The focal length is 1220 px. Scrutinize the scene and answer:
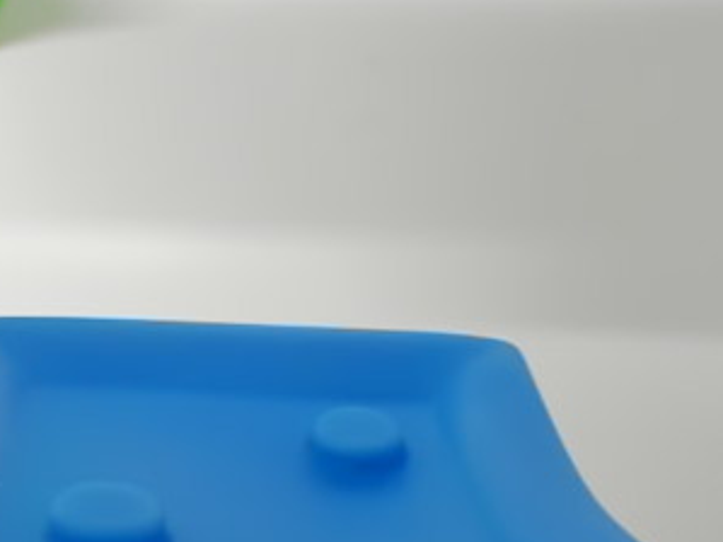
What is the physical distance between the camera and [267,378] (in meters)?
0.10

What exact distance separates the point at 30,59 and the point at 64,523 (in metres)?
0.17

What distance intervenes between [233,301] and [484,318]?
0.165 feet

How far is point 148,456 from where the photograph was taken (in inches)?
3.50

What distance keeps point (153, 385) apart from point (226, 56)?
0.459 feet

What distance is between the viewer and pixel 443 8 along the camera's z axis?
23.2 cm

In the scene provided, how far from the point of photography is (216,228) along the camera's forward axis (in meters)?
0.24

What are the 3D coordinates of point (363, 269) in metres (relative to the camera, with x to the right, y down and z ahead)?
(0.000, 0.000, 0.243)

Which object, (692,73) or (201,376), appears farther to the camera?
(692,73)

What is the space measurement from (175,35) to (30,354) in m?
0.14

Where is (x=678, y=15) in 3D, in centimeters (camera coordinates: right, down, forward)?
(5.8, -4.7, 23.6)

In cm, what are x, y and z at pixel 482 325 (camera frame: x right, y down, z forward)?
(2.4, 1.1, 24.8)

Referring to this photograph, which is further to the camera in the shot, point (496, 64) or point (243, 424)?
point (496, 64)

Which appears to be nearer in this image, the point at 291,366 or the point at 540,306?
the point at 291,366

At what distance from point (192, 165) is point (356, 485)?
15.5 centimetres

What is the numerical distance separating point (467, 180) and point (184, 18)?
62 mm

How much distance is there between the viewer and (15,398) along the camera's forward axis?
9.6cm

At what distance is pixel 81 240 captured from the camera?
0.777ft

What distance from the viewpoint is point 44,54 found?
0.23 meters

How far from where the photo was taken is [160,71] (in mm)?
230

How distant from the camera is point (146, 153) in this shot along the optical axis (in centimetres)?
23.4
